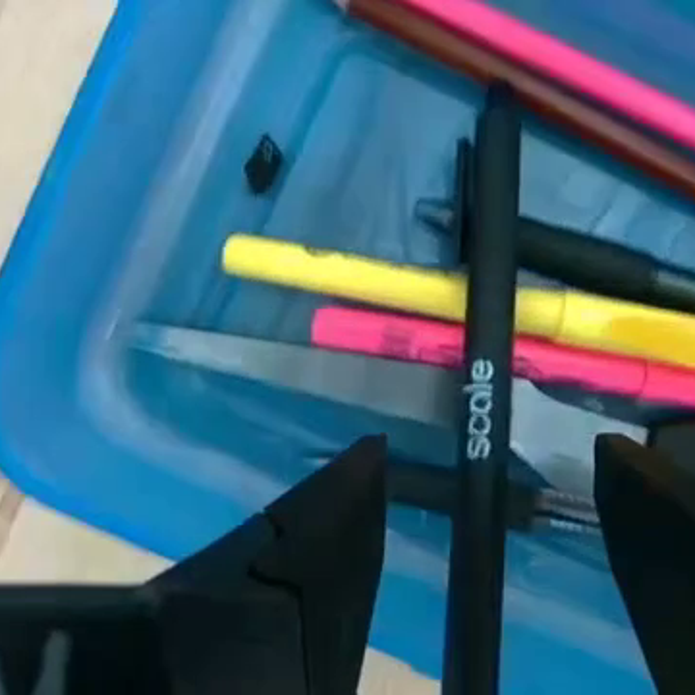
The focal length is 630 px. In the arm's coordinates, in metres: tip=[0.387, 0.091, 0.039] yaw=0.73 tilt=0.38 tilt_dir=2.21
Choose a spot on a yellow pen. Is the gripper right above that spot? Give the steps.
Yellow pen: pixel (578, 319)
Spot straight below the gripper: (492, 456)
Gap right in the image ≈ 0.016 m
Gap up in the image ≈ 0.024 m
Image right, in the arm's axes = (cos(yaw), sin(yaw)) = (cos(0.73), sin(0.73)) = (0.745, 0.667)
Image up, in the arm's axes = (-sin(yaw), cos(yaw)) = (-0.667, 0.745)
Move = gap right · image right + gap up · image up = 0.016 · (0.745, 0.667) + 0.024 · (-0.667, 0.745) = (-0.004, 0.029) m
Goal = tip + move = (0.387, 0.091) + (-0.004, 0.029) = (0.383, 0.120) m
Distance to move = √((-0.004)² + 0.029²) = 0.029 m
Lined up (within 0.02 m)? 0.029 ≥ 0.02, so no
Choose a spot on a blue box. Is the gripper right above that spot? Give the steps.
Blue box: pixel (149, 444)
Spot straight below the gripper: (492, 456)
Gap right in the image ≈ -0.070 m
Gap up in the image ≈ -0.002 m
Image right, in the arm's axes = (cos(yaw), sin(yaw)) = (cos(0.73), sin(0.73)) = (0.745, 0.667)
Image up, in the arm's axes = (-sin(yaw), cos(yaw)) = (-0.667, 0.745)
Move = gap right · image right + gap up · image up = -0.070 · (0.745, 0.667) + (-0.002) · (-0.667, 0.745) = (-0.051, -0.048) m
Goal = tip + move = (0.387, 0.091) + (-0.051, -0.048) = (0.336, 0.043) m
Distance to move = √((-0.051)² + (-0.048)²) = 0.070 m
Lined up (within 0.02 m)? 0.070 ≥ 0.02, so no
